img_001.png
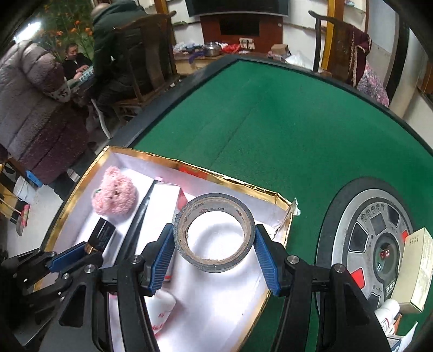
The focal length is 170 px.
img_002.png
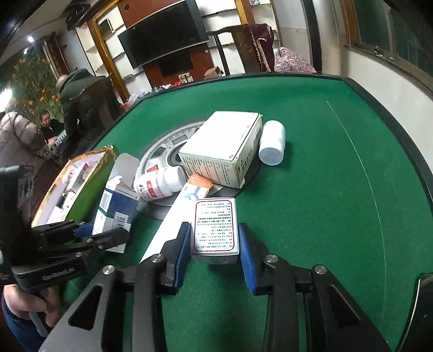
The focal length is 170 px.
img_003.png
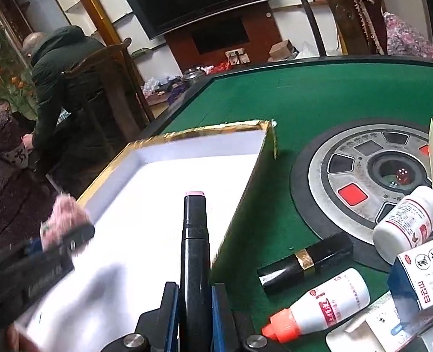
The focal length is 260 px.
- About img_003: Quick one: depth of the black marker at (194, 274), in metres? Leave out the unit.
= 0.112
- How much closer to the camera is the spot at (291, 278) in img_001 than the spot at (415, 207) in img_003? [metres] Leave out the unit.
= 0.080
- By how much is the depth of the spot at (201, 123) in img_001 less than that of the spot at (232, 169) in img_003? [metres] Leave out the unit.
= 0.059
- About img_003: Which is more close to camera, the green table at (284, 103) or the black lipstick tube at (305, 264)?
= black lipstick tube
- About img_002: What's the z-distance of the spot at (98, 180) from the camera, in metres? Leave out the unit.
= 0.252
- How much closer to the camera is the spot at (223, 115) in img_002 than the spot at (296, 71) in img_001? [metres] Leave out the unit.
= 0.113
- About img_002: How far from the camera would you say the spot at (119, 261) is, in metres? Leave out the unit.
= 0.157
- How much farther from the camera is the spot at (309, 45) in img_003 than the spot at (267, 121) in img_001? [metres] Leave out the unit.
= 1.458
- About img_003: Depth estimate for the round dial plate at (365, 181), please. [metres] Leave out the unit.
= 0.225
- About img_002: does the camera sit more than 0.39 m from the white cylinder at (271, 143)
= No.
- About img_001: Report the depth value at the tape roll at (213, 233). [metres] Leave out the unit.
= 0.150
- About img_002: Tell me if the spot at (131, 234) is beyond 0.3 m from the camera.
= No.
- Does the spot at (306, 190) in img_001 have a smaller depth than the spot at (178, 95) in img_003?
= Yes.
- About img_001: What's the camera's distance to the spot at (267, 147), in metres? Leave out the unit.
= 0.200
